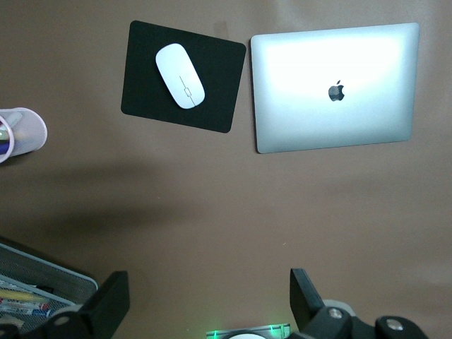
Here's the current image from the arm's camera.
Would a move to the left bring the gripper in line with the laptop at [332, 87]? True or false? false
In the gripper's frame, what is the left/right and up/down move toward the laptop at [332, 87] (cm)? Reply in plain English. The in-plane displacement from the gripper axis to the laptop at [332, 87] amounts to 20.1 cm right and 18.7 cm up.
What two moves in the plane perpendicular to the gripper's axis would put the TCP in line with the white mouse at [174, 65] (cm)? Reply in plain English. To center the white mouse at [174, 65] on the tool axis, the gripper moves 8.2 cm left and 21.8 cm up.
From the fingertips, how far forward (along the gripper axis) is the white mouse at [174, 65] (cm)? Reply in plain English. The remaining forward travel before the fingers are even with the white mouse at [174, 65] is 32.3 cm.
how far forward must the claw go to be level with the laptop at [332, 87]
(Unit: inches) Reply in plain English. Projected onto the approach axis, the distance from the fingertips to the laptop at [332, 87] comes to 13.9 in.
